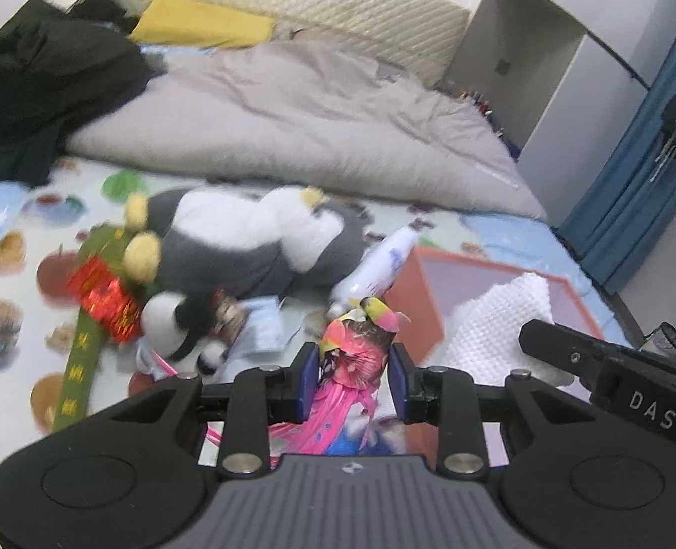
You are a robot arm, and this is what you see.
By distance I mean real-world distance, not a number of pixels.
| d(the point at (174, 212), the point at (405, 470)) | 43.6 centimeters |
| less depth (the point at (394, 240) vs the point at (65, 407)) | the point at (65, 407) |
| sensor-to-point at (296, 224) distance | 45.9 centimeters |
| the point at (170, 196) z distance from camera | 43.8 centimeters |
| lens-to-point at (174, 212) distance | 42.4 centimeters |
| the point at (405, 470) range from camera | 5.9 centimeters |
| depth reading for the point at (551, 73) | 155.4 centimeters |
